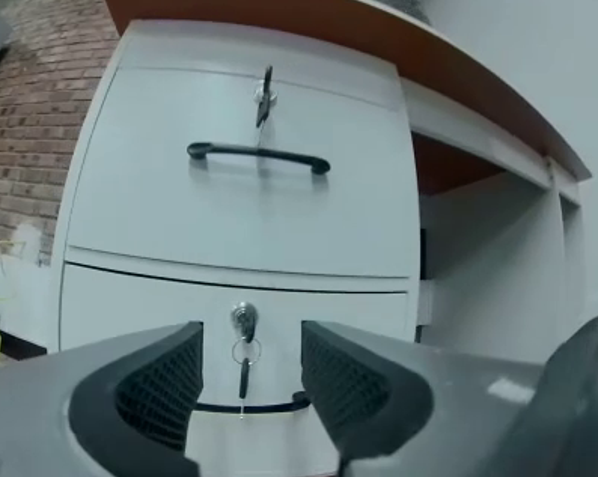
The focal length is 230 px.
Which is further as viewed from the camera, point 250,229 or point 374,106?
point 374,106

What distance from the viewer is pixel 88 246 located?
0.420 feet

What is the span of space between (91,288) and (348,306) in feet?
0.677

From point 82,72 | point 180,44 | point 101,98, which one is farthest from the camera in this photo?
point 82,72

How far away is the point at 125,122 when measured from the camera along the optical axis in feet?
0.458

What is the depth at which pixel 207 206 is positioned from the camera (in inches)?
6.27

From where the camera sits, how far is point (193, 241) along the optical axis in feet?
0.509

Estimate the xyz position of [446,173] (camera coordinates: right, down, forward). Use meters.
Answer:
(0.352, -0.142, 0.493)

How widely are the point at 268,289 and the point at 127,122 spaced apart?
0.183 m

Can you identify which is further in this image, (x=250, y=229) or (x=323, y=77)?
(x=323, y=77)

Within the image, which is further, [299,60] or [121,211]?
[299,60]

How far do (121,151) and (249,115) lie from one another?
11.3cm

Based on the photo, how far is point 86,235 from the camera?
0.128 metres

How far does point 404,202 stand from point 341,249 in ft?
0.276

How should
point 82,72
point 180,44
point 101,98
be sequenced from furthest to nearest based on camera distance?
point 82,72, point 180,44, point 101,98

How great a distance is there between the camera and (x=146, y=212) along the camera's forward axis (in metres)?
0.145

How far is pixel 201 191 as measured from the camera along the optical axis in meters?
0.158

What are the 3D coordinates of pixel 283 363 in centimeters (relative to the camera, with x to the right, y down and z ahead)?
(-0.9, 10.0, 17.2)

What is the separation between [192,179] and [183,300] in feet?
0.302

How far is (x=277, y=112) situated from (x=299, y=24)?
0.390 feet

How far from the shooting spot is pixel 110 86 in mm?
134

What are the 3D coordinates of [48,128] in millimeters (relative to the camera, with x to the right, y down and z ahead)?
(-932, -400, 475)

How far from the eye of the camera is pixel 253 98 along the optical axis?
17.6 centimetres
